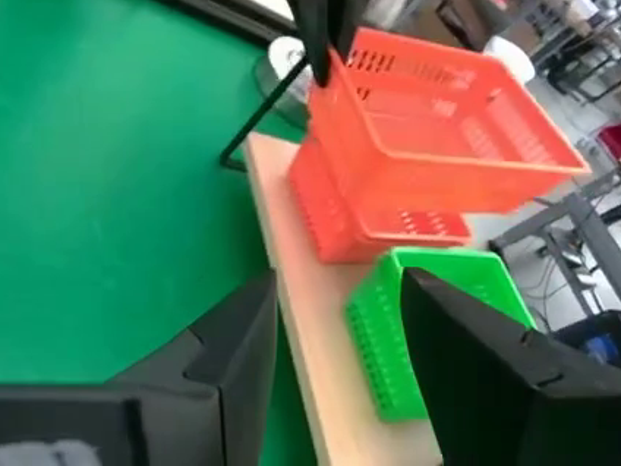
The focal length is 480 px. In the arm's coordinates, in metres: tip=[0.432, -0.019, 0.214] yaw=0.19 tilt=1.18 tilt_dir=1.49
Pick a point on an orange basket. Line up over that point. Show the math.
Orange basket: at (441, 138)
Spot straight below the gripper: below the image
Gap right in the image ≈ 0.194 m
Gap up in the image ≈ 0.260 m
Image right, in the arm's axes = (cos(yaw), sin(yaw)) = (cos(0.19), sin(0.19)) = (0.982, 0.189)
Image up, in the arm's axes = (-sin(yaw), cos(yaw)) = (-0.189, 0.982)
Move = gap right × image right + gap up × image up = 0.194 × (0.982, 0.189) + 0.260 × (-0.189, 0.982) = (0.141, 0.292) m
New position = tip + move = (0.432, -0.019) + (0.141, 0.292) = (0.573, 0.273) m
Length of the move = √(0.141² + 0.292²) = 0.324 m
Lined up already (within 0.02 m)? 0.324 ≥ 0.02, so no
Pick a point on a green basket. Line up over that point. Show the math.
Green basket: at (470, 268)
Spot straight below the gripper: below the image
Gap right in the image ≈ 0.238 m
Gap up in the image ≈ 0.164 m
Image right, in the arm's axes = (cos(yaw), sin(yaw)) = (cos(0.19), sin(0.19)) = (0.982, 0.189)
Image up, in the arm's axes = (-sin(yaw), cos(yaw)) = (-0.189, 0.982)
Move = gap right × image right + gap up × image up = 0.238 × (0.982, 0.189) + 0.164 × (-0.189, 0.982) = (0.203, 0.206) m
New position = tip + move = (0.432, -0.019) + (0.203, 0.206) = (0.635, 0.187) m
Length of the move = √(0.203² + 0.206²) = 0.289 m
Lined up already (within 0.02 m)? 0.289 ≥ 0.02, so no
